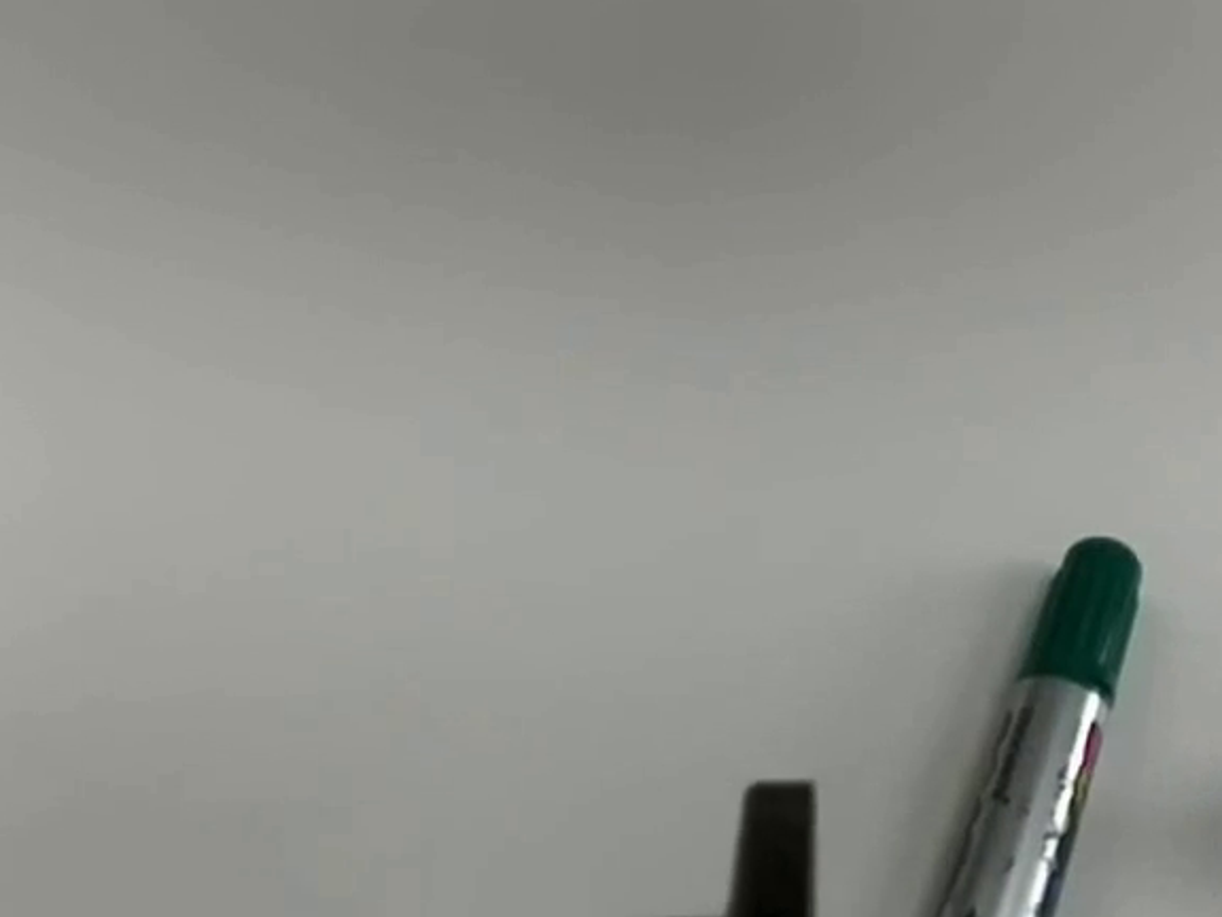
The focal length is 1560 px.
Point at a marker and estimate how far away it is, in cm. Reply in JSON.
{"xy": [981, 896], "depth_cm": 25.9}
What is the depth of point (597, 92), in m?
0.33
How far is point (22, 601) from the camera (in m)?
0.26
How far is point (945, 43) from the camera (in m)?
0.35
